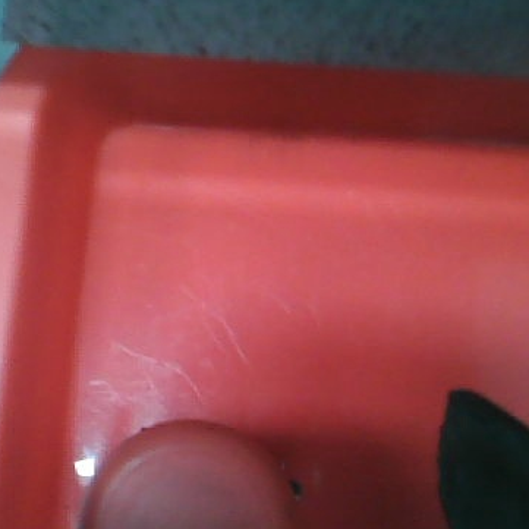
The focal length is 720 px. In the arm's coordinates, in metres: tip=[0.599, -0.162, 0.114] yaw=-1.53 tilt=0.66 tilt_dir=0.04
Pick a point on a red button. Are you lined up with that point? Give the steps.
Red button: pixel (192, 525)
Where the gripper would land, going straight down: (215, 458)
Offset right in the picture ≈ -0.003 m
Offset up in the picture ≈ -0.011 m
Picture right, in the arm's axes = (cos(yaw), sin(yaw)) = (cos(-1.53), sin(-1.53)) = (0.041, -0.999)
Picture up, in the arm's axes = (-sin(yaw), cos(yaw)) = (0.999, 0.041)
Move = offset right × picture right + offset up × picture up = -0.003 × (0.041, -0.999) + (-0.011) × (0.999, 0.041) = (-0.011, 0.003) m
Goal = tip + move = (0.599, -0.162) + (-0.011, 0.003) = (0.588, -0.159) m
Length of the move = √((-0.011)² + 0.003²) = 0.011 m
Lined up (within 0.02 m)? 0.011 < 0.02, so yes
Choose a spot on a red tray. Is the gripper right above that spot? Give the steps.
Red tray: pixel (349, 290)
Where the gripper would land, going straight down: (215, 458)
Offset right in the picture ≈ 0.040 m
Offset up in the picture ≈ 0.047 m
Picture right, in the arm's axes = (cos(yaw), sin(yaw)) = (cos(-1.53), sin(-1.53)) = (0.041, -0.999)
Picture up, in the arm's axes = (-sin(yaw), cos(yaw)) = (0.999, 0.041)
Move = offset right × picture right + offset up × picture up = 0.040 × (0.041, -0.999) + 0.047 × (0.999, 0.041) = (0.049, -0.038) m
Goal = tip + move = (0.599, -0.162) + (0.049, -0.038) = (0.648, -0.200) m
Length of the move = √(0.049² + (-0.038)²) = 0.062 m
Lined up (within 0.02 m)? 0.062 ≥ 0.02, so no
